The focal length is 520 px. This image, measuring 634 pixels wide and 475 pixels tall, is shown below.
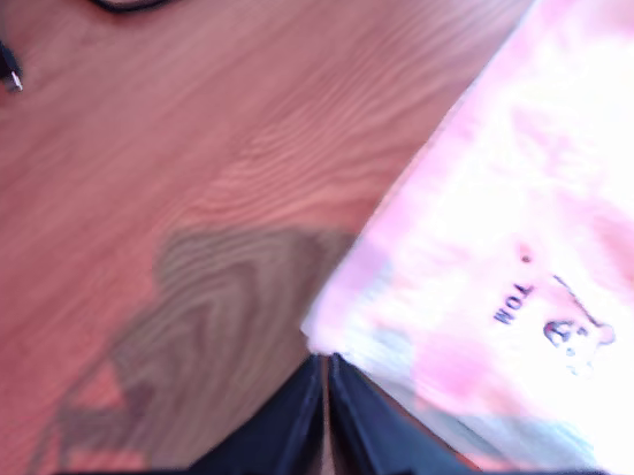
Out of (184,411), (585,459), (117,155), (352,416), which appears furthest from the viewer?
(117,155)

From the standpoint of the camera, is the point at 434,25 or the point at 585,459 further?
the point at 434,25

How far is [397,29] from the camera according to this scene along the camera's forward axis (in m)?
0.252

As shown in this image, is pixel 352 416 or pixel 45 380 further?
pixel 45 380

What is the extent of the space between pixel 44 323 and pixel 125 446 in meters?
0.063

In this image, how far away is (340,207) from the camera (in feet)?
0.732

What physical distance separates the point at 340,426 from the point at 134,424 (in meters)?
0.126

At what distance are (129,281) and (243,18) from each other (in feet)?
0.458

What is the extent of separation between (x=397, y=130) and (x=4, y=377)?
7.65 inches

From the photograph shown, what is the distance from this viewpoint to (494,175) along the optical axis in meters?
0.211

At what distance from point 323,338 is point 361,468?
11.7cm

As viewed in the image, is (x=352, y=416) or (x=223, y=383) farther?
(x=223, y=383)

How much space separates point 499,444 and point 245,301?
10.9cm

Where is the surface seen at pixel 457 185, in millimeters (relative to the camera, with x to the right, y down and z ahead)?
(55, -20, 208)

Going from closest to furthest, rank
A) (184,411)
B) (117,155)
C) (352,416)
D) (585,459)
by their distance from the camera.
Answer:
1. (352,416)
2. (585,459)
3. (184,411)
4. (117,155)

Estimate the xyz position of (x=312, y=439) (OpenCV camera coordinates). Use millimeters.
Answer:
(-1, 40, 102)

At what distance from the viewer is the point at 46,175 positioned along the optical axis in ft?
0.782

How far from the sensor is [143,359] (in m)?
0.206

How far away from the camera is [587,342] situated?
0.622 feet

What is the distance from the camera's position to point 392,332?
7.51 inches

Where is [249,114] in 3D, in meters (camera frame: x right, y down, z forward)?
(-0.031, -0.057, 0.242)

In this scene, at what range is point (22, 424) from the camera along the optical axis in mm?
200

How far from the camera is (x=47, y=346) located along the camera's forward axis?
0.690ft
